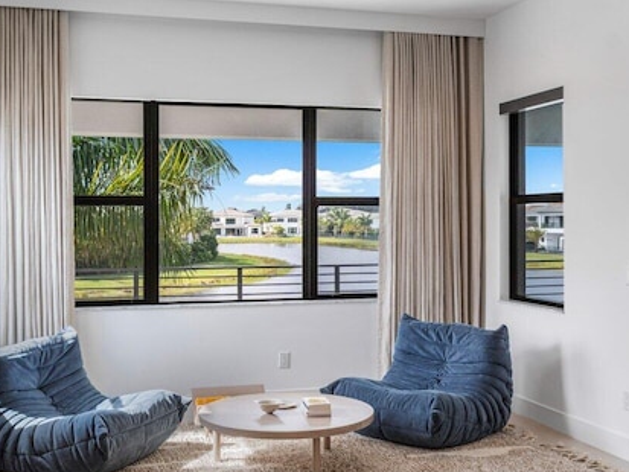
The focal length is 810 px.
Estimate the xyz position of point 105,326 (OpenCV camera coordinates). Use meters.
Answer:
(-1.42, 0.62, 5.55)

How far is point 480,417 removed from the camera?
471 cm

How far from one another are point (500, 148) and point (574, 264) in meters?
1.24

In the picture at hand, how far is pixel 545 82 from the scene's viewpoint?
528 centimetres

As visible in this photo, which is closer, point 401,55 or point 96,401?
point 96,401

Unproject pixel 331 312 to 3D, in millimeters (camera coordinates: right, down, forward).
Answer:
(124, 567, 5977)

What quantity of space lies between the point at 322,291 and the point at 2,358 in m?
2.49

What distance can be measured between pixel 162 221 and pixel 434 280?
2033 millimetres

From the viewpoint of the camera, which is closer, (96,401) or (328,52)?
(96,401)

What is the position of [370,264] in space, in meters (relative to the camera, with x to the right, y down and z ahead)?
(0.43, 0.22, 6.22)

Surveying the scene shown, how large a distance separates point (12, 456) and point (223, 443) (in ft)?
3.90

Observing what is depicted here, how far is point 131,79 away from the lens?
5571 mm

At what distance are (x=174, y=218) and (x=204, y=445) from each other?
180 centimetres

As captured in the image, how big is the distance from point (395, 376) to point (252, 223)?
64.7 inches

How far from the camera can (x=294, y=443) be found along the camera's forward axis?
186 inches

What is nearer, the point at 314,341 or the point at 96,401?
the point at 96,401

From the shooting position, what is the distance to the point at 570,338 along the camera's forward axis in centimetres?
501

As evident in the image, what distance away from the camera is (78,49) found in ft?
17.9

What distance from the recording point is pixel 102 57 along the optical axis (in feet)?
18.1

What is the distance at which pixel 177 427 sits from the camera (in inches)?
186

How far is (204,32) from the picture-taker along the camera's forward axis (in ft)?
18.7
